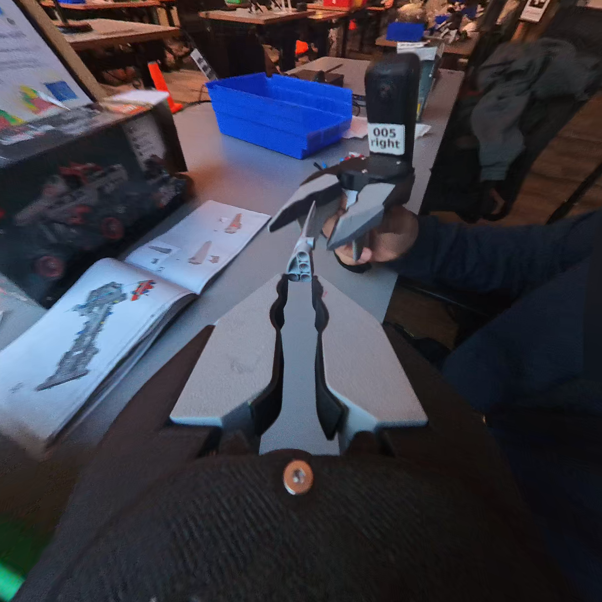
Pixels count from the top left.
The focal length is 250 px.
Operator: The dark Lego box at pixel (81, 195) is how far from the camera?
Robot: 0.293 meters
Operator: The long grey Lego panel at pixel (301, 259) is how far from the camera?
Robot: 0.141 meters
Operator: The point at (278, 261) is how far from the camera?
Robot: 0.367 meters
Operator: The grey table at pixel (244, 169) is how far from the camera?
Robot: 0.545 meters
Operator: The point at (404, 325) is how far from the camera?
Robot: 1.219 meters
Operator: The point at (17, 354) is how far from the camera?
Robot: 0.258 meters
